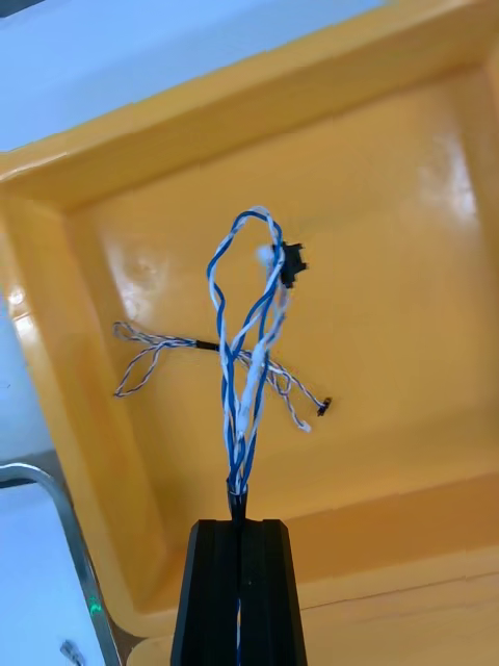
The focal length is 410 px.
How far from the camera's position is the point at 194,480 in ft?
1.020

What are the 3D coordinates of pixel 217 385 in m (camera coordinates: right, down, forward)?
(-0.017, 0.039, 0.301)

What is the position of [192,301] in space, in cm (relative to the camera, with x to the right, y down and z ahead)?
(-3.5, -2.3, 29.7)

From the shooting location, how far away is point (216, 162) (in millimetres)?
287

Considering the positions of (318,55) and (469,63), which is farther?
(469,63)

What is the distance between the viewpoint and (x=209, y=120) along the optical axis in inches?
9.60

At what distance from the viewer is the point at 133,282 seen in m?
0.302

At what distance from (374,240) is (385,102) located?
91 millimetres

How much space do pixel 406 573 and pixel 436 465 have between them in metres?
0.082

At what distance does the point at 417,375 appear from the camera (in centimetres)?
28.3

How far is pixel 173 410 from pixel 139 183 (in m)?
0.167

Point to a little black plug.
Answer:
[294,263]

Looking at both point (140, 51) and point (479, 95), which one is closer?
point (479, 95)

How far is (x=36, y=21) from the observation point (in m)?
0.296

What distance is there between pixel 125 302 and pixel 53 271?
5.3cm

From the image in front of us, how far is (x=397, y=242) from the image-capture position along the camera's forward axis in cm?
27.7

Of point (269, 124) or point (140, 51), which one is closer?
point (269, 124)

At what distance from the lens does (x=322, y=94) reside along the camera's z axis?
0.251 meters
